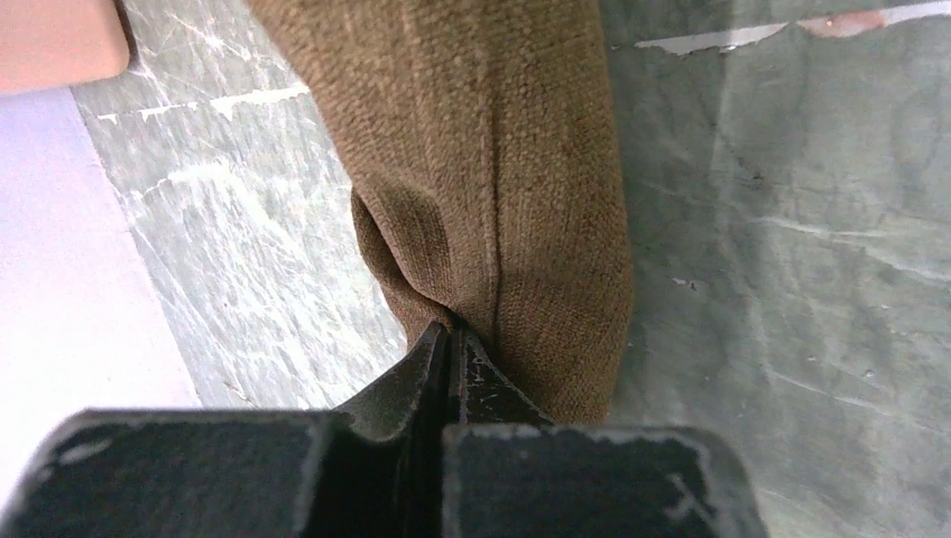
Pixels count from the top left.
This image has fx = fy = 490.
estimated depth of the brown cloth at (460, 86): 8.4 centimetres.
the brown cloth at (460, 86) horizontal offset from tool tip: 0.4 centimetres right.
